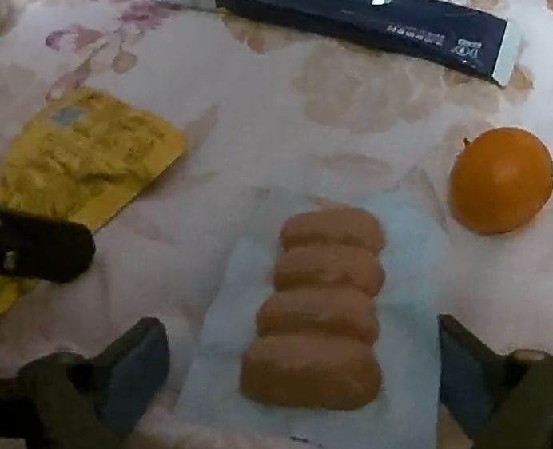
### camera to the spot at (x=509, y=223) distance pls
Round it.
About 17 centimetres.

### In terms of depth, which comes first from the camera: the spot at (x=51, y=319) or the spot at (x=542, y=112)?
The spot at (x=51, y=319).

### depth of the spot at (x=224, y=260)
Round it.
About 18 centimetres.

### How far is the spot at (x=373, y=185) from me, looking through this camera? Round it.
About 20 centimetres.

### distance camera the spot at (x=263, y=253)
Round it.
About 17 centimetres.

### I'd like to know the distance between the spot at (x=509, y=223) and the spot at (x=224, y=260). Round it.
About 9 centimetres.

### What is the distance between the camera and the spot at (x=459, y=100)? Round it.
About 22 centimetres.

